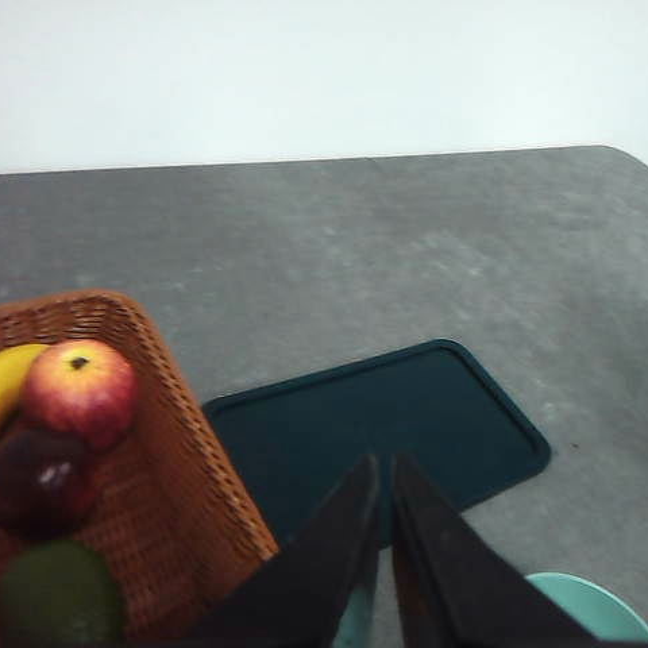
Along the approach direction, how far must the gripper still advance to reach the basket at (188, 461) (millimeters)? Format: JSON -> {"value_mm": 228}
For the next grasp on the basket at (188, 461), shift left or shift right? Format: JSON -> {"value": "left"}
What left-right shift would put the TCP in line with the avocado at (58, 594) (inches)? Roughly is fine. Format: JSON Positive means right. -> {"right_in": -6}
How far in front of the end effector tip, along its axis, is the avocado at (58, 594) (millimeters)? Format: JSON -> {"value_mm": 134}
